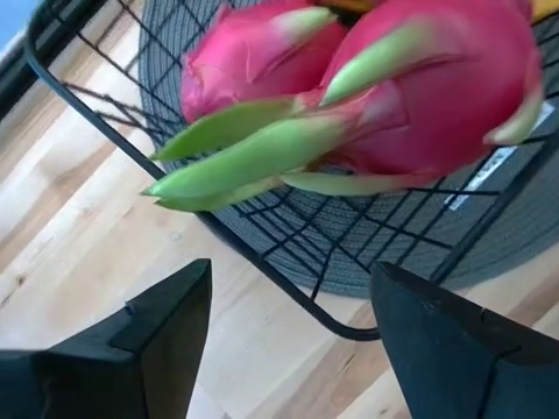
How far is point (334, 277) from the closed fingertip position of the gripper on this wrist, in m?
0.171

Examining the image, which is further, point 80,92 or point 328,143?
point 80,92

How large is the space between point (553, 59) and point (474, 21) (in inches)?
6.76

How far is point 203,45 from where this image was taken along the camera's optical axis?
0.693 ft

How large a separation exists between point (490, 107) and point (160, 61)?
9.69 inches

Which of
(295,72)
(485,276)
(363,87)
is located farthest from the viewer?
(485,276)

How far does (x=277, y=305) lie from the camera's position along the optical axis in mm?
279

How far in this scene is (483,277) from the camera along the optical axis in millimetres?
263

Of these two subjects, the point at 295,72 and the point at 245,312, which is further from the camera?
the point at 245,312

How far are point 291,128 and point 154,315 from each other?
9.4 cm

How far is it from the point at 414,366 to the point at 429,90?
0.331 feet

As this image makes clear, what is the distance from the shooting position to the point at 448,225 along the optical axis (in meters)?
0.267

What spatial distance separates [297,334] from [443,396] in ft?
0.689

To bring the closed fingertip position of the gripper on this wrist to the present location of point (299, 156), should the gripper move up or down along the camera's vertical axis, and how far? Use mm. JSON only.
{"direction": "up", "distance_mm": 41}

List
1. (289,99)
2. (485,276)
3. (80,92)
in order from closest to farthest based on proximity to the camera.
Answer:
(289,99) → (485,276) → (80,92)

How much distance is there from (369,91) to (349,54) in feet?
0.097

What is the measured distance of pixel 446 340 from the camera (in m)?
0.073

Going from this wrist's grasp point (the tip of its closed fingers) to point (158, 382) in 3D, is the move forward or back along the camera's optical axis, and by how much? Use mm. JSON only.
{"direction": "back", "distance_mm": 46}

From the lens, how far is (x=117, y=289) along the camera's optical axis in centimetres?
29.3

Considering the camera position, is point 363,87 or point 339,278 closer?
point 363,87

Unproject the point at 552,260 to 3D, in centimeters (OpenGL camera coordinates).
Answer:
(18.5, -3.4, -26.0)

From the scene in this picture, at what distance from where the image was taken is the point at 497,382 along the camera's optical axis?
0.060 metres

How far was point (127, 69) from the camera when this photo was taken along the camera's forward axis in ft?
0.987

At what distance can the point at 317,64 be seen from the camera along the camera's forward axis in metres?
0.201

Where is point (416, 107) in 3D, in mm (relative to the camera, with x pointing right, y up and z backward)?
(51, 38, -144)

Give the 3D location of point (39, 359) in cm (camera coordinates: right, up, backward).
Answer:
(-2.2, -1.4, -3.4)

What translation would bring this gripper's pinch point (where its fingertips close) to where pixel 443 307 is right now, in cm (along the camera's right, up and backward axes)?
(2.7, 0.0, 3.3)
